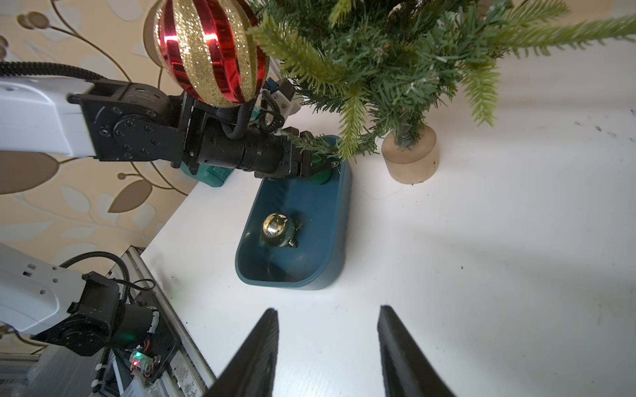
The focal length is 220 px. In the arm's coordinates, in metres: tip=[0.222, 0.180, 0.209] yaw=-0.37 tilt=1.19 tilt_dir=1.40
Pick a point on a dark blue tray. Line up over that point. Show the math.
Dark blue tray: pixel (290, 269)
Spot straight below the gripper: (407, 361)
Error right in the picture ≈ -0.160 m
Error up in the picture ≈ 0.119 m
Picture right, in the arm's axes = (cos(yaw), sin(yaw)) = (cos(-0.37), sin(-0.37)) = (0.932, -0.362)
Picture up, in the arm's axes = (-sin(yaw), cos(yaw)) = (0.362, 0.932)
Move = error right * picture right + error up * picture up = -0.160 * (0.932, -0.362) + 0.119 * (0.362, 0.932) = (-0.106, 0.169) m
New position = tip + move = (0.222, 0.180) + (-0.106, 0.169) = (0.116, 0.349) m
Length of the move = sqrt((-0.106)^2 + 0.169^2) = 0.199 m
Lined up to begin with (within 0.02 m)? 0.199 >= 0.02, so no
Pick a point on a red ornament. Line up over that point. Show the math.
Red ornament: pixel (215, 61)
Spot straight below the gripper: (407, 361)
Error right in the picture ≈ -0.051 m
Error up in the picture ≈ 0.141 m
Picture right, in the arm's axes = (cos(yaw), sin(yaw)) = (cos(-0.37), sin(-0.37)) = (0.932, -0.362)
Picture up, in the arm's axes = (-sin(yaw), cos(yaw)) = (0.362, 0.932)
Move = error right * picture right + error up * picture up = -0.051 * (0.932, -0.362) + 0.141 * (0.362, 0.932) = (0.004, 0.150) m
New position = tip + move = (0.222, 0.180) + (0.004, 0.150) = (0.226, 0.330) m
Length of the move = sqrt(0.004^2 + 0.150^2) = 0.150 m
Lined up to begin with (within 0.02 m)? 0.150 >= 0.02, so no
